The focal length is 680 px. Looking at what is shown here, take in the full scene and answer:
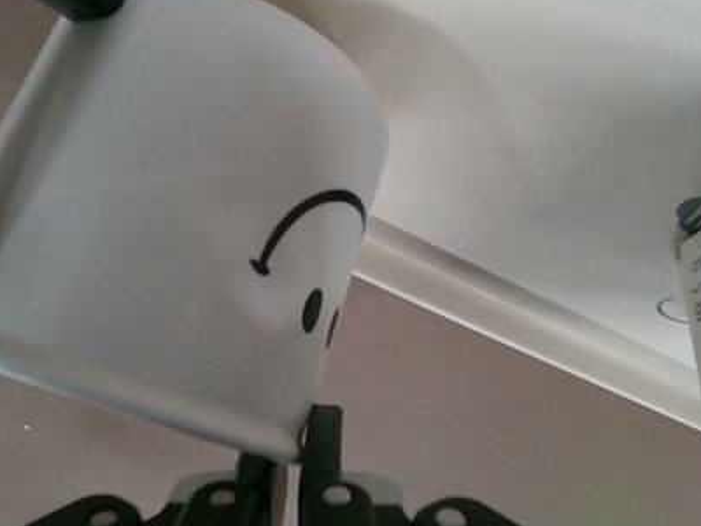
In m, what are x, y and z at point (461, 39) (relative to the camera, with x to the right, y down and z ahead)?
(0.031, -0.062, 0.184)

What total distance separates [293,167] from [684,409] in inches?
8.95

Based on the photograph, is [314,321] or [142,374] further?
[314,321]

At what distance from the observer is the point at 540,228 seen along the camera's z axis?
0.23 meters

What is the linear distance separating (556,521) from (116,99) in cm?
35.4

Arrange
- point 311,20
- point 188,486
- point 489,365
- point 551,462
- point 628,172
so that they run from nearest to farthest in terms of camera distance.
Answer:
point 188,486 → point 311,20 → point 628,172 → point 489,365 → point 551,462

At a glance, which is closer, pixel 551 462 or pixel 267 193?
pixel 267 193

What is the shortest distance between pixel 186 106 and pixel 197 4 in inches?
0.88

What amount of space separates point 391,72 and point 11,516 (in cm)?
49.6

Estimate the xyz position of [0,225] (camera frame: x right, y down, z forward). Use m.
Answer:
(-0.060, -0.006, 0.114)

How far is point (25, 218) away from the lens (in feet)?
0.38

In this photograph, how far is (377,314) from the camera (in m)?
0.28

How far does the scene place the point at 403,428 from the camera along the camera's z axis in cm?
34.0

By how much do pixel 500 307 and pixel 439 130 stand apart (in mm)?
85

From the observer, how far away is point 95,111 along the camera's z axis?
0.394ft

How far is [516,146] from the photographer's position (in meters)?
0.21

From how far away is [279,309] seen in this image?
130mm

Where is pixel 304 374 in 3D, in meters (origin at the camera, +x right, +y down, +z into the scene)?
(-0.009, 0.022, 0.138)

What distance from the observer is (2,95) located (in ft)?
0.73

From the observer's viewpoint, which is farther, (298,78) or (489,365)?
(489,365)

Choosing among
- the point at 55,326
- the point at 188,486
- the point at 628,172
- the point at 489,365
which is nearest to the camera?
the point at 55,326

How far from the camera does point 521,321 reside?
0.27 m

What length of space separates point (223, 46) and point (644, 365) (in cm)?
22.1
